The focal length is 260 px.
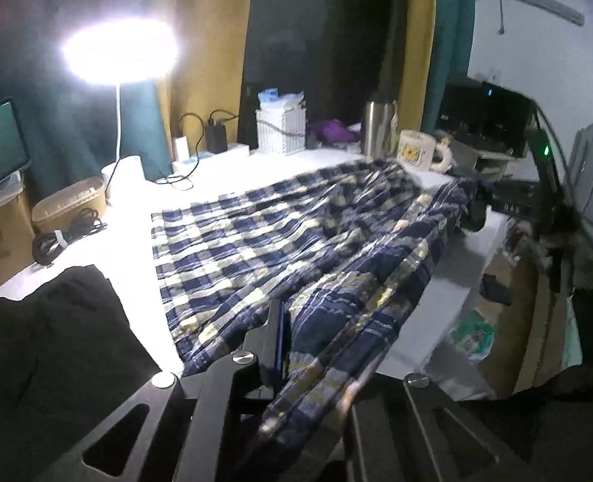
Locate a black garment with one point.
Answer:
(54,334)

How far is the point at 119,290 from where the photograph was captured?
0.821ft

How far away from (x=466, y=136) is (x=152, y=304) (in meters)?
1.677

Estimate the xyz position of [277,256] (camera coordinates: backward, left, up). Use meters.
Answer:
(-0.310, 0.022, -0.019)

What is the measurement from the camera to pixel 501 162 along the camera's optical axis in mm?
1204

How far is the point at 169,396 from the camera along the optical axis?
5.6 centimetres

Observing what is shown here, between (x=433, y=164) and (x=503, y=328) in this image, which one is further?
(x=503, y=328)

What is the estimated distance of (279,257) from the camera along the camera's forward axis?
0.308 m

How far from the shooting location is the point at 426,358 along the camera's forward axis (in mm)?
213

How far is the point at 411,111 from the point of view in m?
0.799

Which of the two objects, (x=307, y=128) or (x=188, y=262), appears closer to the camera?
(x=188, y=262)

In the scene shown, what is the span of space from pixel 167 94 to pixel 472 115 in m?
1.770

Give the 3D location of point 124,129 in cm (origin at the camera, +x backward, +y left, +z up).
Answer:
(-37.3, 32.3, 21.2)

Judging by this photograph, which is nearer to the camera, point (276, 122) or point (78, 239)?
point (78, 239)

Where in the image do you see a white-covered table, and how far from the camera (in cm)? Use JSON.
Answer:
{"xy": [134, 226], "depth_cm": 35.6}

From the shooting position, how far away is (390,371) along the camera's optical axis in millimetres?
204

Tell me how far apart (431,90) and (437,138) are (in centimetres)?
39.1

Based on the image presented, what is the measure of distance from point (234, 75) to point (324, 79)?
34.4 centimetres

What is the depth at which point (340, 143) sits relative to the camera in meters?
0.666
